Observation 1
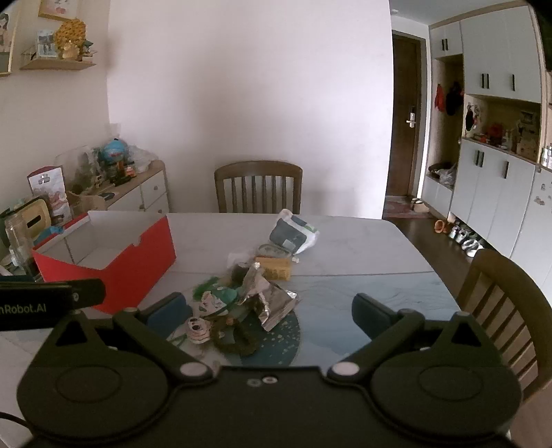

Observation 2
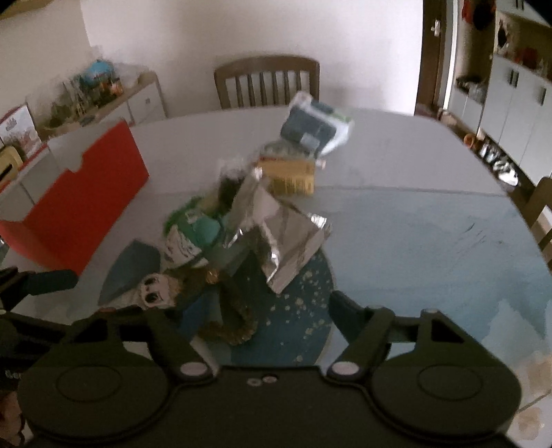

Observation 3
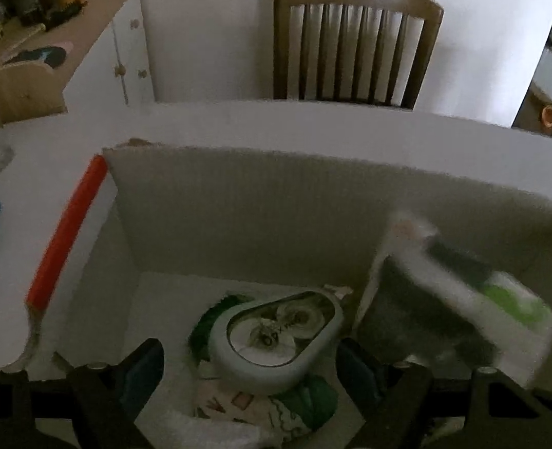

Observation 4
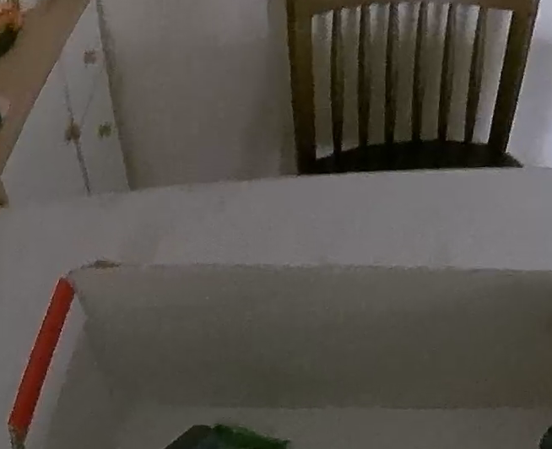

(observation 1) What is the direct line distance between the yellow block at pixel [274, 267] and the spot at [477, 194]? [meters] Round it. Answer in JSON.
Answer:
{"answer_m": 2.27}
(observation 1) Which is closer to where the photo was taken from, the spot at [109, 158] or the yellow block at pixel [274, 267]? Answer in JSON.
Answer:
{"answer": "yellow block at pixel [274, 267]"}
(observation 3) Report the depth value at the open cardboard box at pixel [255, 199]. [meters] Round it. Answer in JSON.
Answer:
{"answer_m": 0.21}
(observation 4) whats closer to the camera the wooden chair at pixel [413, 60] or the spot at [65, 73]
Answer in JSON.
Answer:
{"answer": "spot at [65, 73]"}
